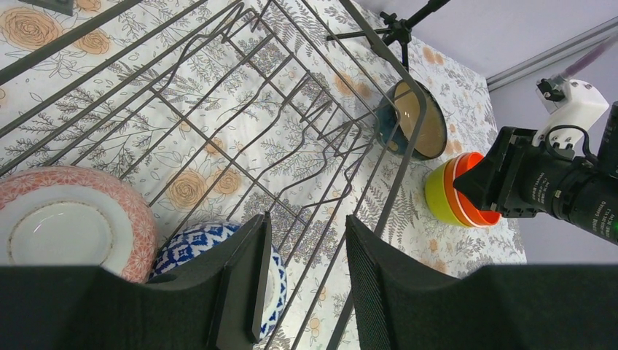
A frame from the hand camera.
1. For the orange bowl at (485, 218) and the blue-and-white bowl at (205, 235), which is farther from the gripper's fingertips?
the orange bowl
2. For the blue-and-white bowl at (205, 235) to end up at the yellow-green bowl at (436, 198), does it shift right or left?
right
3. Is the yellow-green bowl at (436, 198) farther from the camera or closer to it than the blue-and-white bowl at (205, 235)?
farther
